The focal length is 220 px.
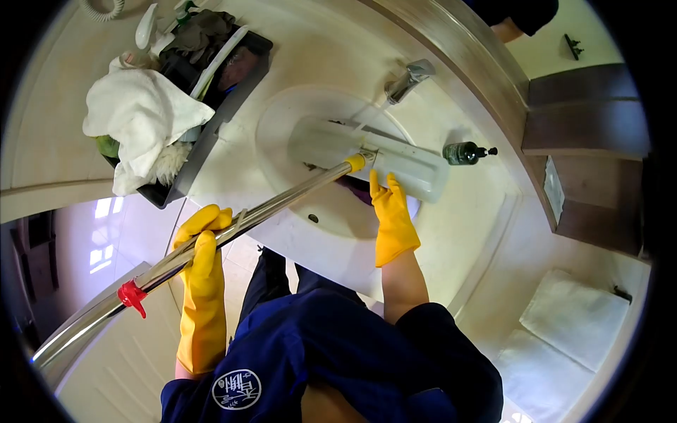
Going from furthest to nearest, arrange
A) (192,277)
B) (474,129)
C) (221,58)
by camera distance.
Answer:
1. (474,129)
2. (221,58)
3. (192,277)

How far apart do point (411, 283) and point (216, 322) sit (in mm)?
342

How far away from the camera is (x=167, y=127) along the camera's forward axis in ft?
0.951

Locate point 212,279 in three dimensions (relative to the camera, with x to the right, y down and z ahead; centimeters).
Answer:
(-14.3, 9.2, 23.5)

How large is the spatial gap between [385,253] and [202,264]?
0.348 m

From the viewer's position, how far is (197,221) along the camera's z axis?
0.226 metres

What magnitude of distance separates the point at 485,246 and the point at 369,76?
67.1cm

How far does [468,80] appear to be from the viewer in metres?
0.253

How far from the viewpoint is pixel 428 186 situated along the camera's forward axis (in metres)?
0.509

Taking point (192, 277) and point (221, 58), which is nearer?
point (192, 277)

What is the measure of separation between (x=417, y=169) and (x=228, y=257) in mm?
1166

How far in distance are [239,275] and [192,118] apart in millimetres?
1095

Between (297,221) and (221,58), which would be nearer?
(221,58)

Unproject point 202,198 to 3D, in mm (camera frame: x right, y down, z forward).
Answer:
(-295, -20, 455)

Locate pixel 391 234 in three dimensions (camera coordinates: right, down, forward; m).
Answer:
(0.139, 0.059, 0.450)

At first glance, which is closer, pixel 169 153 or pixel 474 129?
pixel 169 153

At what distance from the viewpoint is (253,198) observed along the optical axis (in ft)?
1.586

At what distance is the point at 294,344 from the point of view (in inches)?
8.69

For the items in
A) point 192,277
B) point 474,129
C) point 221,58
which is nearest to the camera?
point 192,277

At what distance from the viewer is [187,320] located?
0.232 meters

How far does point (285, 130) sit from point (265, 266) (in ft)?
1.662

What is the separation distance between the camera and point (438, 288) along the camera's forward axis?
1.964 feet

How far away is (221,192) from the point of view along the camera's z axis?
1.515 ft
